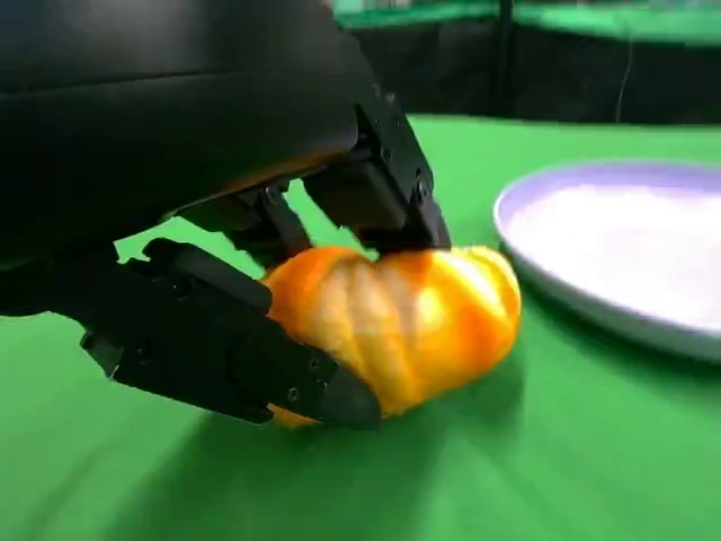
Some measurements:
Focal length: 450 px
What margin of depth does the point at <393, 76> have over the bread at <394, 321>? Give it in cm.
Relative to the bread at <394, 321>, the point at <393, 76> is further back by 87.8 centimetres.
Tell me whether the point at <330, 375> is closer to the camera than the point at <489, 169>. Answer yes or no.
Yes.
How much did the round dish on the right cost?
The photo can't show what the dish cost, so I can't tell.
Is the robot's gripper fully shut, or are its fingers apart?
Its fingers are apart, partly open around an object.
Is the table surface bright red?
No, the table surface is green.
